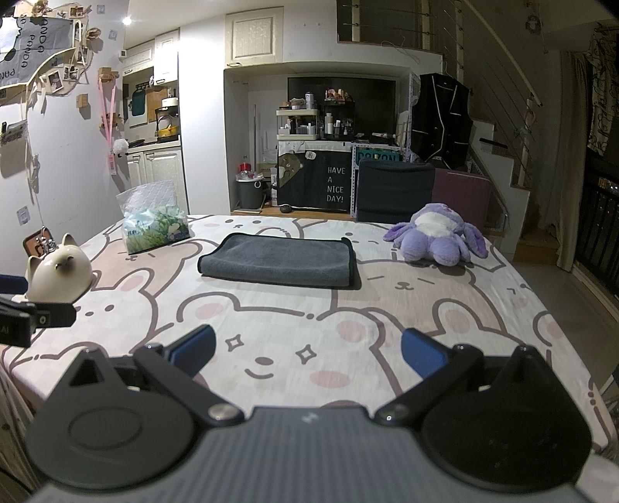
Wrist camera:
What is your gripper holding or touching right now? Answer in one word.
Nothing
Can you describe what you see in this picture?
A table with a cartoon-patterned cover holds a dark grey folded cloth, a purple plush toy, a pale animal-shaped object and a green and white pack, with shelves and a staircase behind it.
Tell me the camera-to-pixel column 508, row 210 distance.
Its depth is about 201.2 centimeters.
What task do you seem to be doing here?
Possibly folding a grey towel
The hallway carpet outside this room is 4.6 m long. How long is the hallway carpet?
The hallway carpet is 4.6 m long.
